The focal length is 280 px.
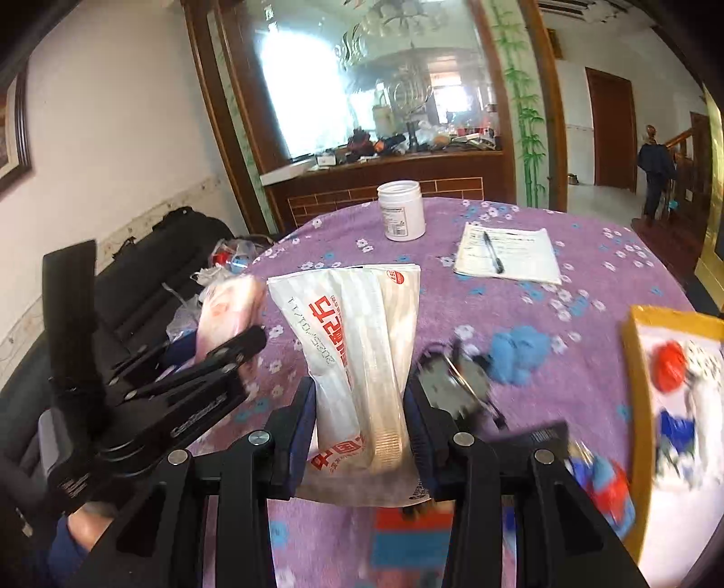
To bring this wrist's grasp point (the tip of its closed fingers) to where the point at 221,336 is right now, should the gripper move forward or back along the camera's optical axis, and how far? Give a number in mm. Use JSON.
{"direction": "forward", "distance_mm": 51}

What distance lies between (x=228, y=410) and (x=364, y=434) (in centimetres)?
7.1

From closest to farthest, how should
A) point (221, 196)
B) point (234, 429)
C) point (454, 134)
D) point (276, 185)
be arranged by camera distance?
1. point (234, 429)
2. point (454, 134)
3. point (276, 185)
4. point (221, 196)

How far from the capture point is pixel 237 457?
2.47 inches

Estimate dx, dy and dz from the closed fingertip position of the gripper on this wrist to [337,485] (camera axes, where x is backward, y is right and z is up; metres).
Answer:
(0.034, -0.009, -0.032)

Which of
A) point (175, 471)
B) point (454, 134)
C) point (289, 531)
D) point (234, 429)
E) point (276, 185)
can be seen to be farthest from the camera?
point (276, 185)

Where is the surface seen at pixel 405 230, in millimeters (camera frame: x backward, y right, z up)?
(-517, 93, 159)

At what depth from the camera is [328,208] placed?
4.318ft

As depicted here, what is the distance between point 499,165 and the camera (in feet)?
3.02

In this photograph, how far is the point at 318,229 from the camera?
645 mm

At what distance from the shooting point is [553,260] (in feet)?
1.21

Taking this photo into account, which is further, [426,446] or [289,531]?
[289,531]

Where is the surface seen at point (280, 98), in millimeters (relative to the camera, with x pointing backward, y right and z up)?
(-1217, -445, 1249)

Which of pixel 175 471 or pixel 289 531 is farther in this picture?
pixel 289 531

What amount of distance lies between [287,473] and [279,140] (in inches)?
68.25

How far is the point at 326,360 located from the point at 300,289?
1.22 inches

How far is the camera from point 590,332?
0.815ft

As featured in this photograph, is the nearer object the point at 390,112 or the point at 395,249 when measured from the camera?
the point at 395,249

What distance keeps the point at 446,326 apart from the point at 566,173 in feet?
3.69

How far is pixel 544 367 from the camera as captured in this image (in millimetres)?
236

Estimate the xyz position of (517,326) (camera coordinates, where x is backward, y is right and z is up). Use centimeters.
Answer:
(-29.1, 19.1, -1.6)

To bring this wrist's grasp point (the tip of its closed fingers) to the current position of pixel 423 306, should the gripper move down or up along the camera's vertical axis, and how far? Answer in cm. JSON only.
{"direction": "up", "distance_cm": 4.5}

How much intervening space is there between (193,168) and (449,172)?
1.47 meters

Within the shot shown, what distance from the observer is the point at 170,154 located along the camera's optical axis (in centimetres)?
115.4

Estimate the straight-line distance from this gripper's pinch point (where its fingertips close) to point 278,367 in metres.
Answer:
0.22

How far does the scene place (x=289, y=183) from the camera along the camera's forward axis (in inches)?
51.83

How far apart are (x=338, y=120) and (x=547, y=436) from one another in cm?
154.3
